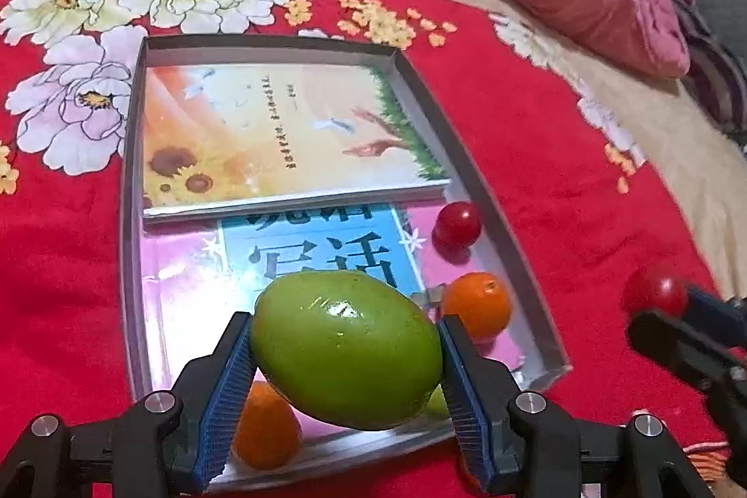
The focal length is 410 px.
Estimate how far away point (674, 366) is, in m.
0.103
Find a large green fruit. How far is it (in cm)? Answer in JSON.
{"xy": [338, 342], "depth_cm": 9.3}
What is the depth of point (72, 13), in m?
0.283
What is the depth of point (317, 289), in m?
0.102
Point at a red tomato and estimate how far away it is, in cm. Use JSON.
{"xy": [652, 285], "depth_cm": 12.3}
